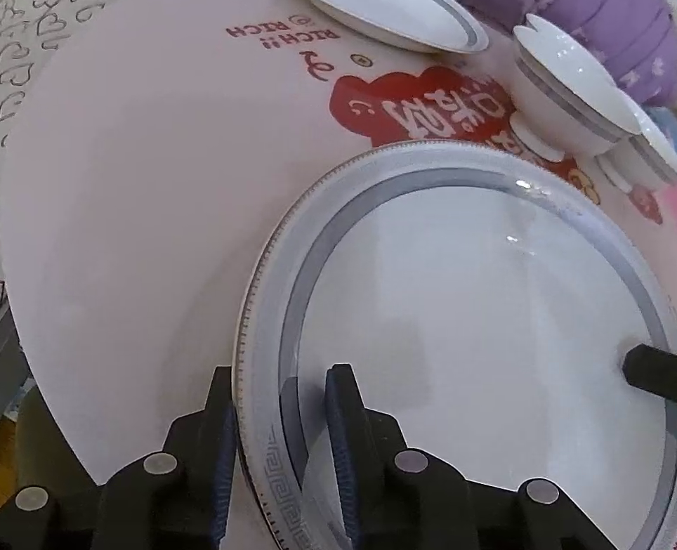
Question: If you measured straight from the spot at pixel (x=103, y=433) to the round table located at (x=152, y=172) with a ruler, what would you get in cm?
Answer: Approximately 11.9 cm.

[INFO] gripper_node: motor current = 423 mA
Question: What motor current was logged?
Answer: The logged motor current was 423 mA.

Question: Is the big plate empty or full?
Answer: Empty

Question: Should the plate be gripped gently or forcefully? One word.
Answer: Gently

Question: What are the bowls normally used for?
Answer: Holding food or soup

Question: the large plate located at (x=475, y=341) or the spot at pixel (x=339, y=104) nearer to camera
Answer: The large plate located at (x=475, y=341) is in front.

